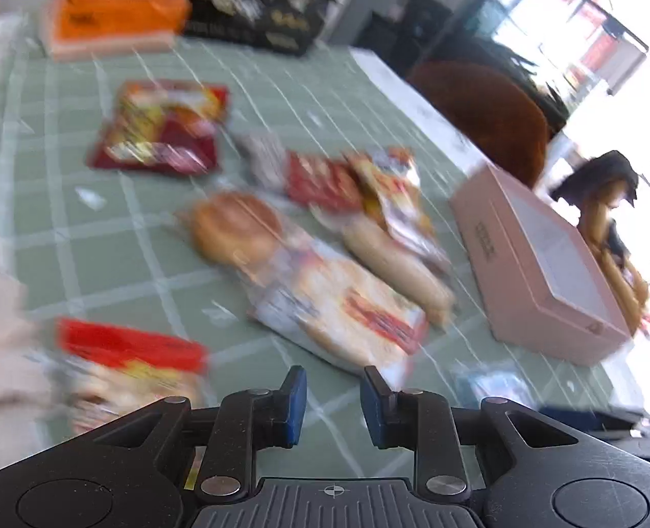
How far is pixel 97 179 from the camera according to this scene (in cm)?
22.6

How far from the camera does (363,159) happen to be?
13.60 inches

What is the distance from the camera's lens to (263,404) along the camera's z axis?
96 millimetres

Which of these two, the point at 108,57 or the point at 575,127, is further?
the point at 575,127

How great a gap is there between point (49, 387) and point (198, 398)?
77mm

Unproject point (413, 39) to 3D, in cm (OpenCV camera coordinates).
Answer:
(53.0, -138.5, 201.2)

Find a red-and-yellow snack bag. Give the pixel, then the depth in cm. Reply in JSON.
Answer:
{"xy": [127, 370], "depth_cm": 16.7}

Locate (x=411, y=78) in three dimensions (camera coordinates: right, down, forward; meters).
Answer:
(0.281, -0.613, 1.130)

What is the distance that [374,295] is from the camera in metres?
0.255

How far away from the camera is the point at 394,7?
229.3 cm

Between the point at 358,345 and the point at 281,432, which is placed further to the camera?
the point at 358,345

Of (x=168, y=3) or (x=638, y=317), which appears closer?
(x=168, y=3)

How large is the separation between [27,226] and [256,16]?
0.419 metres

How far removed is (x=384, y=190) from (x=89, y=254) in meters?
0.239

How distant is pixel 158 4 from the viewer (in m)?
0.314

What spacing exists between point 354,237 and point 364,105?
0.301 meters

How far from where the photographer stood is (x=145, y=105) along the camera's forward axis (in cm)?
28.1

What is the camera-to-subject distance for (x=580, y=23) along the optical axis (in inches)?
78.44
